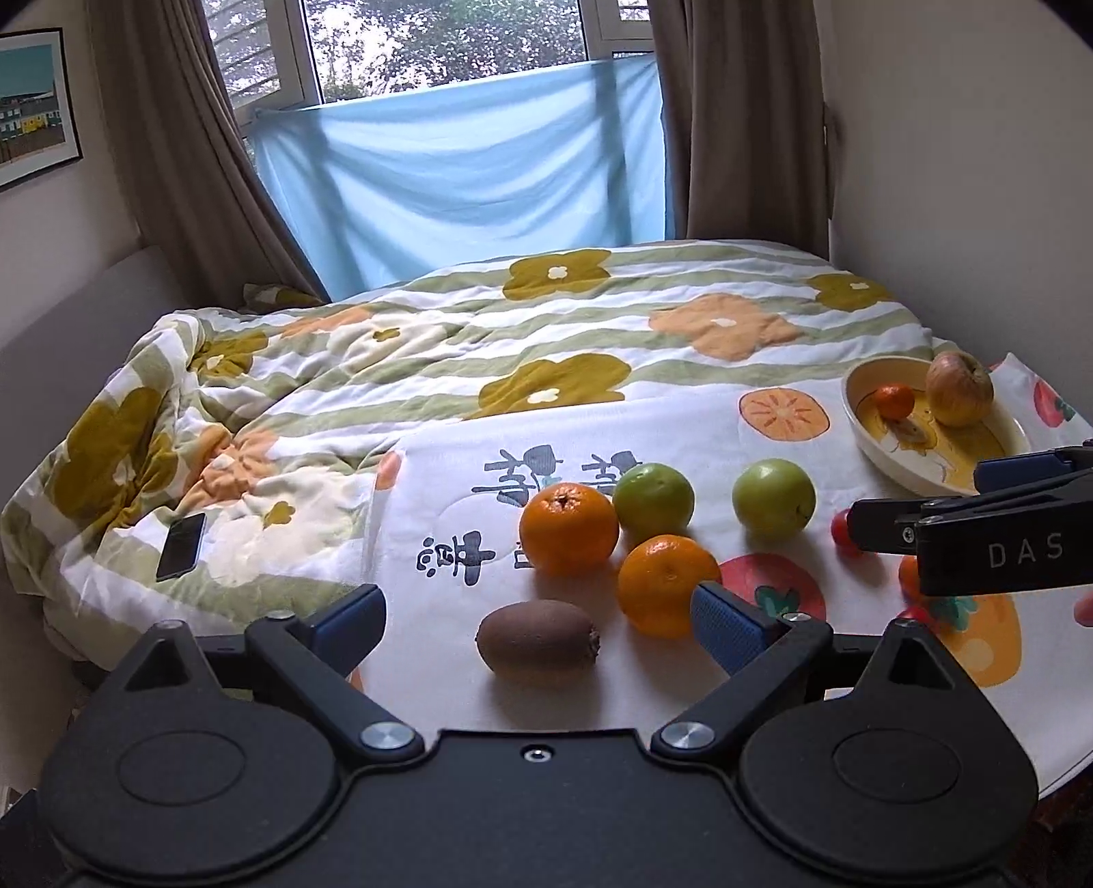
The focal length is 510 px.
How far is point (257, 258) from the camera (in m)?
1.395
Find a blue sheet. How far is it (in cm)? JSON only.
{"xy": [465, 178], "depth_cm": 138.5}
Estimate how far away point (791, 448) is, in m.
0.370
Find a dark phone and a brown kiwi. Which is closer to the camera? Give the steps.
Dark phone: pixel (182, 547), depth ≈ 64.5 cm
Brown kiwi: pixel (538, 643), depth ≈ 24.5 cm
Depths: 24.5 < 64.5
Closer to the camera: brown kiwi
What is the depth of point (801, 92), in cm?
103.6
